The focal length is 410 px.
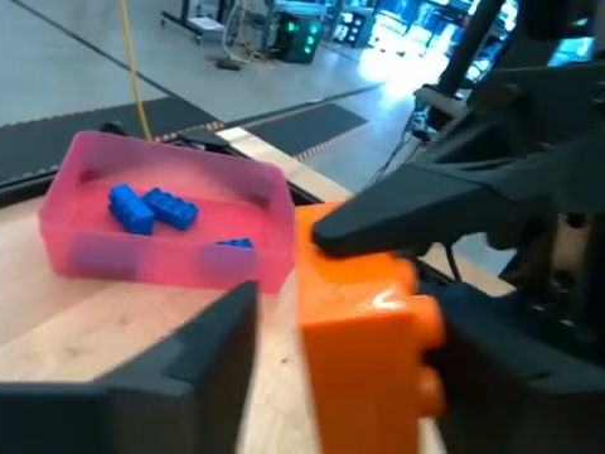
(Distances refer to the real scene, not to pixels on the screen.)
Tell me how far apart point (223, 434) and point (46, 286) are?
364mm

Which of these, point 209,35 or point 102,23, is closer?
point 102,23

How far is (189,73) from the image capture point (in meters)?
3.33

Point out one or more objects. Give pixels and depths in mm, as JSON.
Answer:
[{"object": "orange block", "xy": [367, 331], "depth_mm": 66}]

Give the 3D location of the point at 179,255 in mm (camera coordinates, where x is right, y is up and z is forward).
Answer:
(-118, -27, 385)

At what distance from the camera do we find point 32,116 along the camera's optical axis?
6.893 feet

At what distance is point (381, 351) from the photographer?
67 millimetres

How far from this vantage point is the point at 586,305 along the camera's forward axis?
121 millimetres

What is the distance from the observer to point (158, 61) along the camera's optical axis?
333.3 cm

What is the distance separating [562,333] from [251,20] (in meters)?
5.03

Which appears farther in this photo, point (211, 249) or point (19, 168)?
point (19, 168)

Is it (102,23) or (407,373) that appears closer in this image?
(407,373)

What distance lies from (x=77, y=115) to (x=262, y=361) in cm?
238.0

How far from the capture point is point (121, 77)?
285.4 centimetres

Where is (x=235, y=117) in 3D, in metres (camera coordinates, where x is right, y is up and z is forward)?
(-0.486, 0.780, 2.916)

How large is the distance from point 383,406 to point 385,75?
5600 mm

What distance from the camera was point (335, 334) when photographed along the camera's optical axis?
67 millimetres

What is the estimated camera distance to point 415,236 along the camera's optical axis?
0.287 feet
